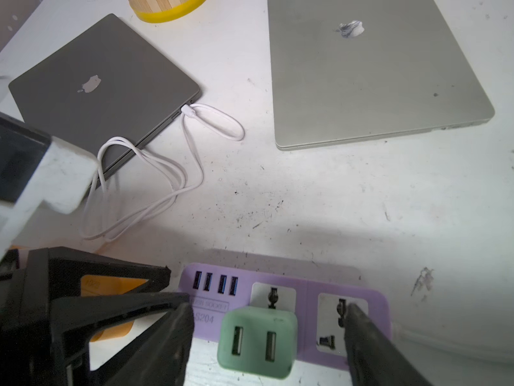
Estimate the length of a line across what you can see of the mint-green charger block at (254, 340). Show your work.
Actual span: about 4.2 cm
Edge pixels: (220, 335), (296, 347)
Apparent span = sqrt((296 - 220)^2 + (347 - 335)^2) = 77 px
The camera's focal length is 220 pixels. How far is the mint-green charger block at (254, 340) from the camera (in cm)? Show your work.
Distance from the camera = focal length * actual span / apparent span = 220 * 4.2 / 77 = 12.0 cm
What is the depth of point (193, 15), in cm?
37.8
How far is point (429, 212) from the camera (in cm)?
19.6
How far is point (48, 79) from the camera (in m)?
0.353
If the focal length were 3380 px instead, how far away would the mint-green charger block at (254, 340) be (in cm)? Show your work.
Distance from the camera = focal length * actual span / apparent span = 3380 * 4.2 / 77 = 184.4 cm
